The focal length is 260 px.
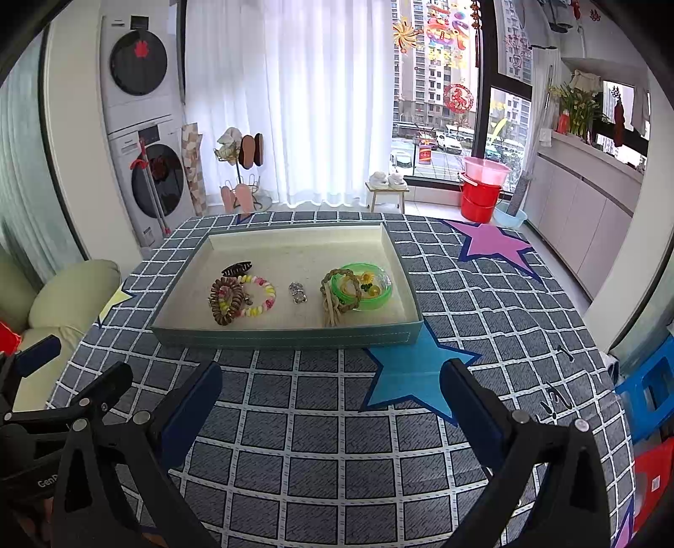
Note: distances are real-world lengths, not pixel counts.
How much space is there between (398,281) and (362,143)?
163.9cm

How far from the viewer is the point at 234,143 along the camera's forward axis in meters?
1.52

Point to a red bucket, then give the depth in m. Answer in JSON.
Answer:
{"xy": [480, 192], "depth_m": 1.529}

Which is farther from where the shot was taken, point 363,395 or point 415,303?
point 415,303

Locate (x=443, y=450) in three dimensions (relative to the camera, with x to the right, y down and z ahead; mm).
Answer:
(93, 134, 167)

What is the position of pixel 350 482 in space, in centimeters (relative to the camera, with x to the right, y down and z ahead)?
(1.6, 14.7, 15.5)

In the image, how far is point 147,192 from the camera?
1181 mm

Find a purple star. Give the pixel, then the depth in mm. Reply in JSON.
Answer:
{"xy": [493, 245], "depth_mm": 404}

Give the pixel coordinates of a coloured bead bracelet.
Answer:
(261, 295)

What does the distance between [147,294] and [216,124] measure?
190.0cm

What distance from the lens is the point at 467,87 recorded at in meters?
1.31

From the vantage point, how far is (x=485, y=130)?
147.0cm

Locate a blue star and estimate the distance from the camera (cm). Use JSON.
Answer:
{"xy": [415, 373], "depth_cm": 22.8}

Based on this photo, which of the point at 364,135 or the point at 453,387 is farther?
the point at 364,135

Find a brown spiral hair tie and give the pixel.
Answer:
(226,300)

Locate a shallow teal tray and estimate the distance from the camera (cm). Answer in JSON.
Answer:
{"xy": [287, 337], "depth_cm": 24.0}

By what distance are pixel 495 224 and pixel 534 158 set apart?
2.282ft

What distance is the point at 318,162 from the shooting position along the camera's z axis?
1.74 metres

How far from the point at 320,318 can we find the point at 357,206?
1.75 metres

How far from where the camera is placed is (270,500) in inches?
5.59

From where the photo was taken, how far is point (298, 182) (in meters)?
1.85

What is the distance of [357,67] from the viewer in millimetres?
1234
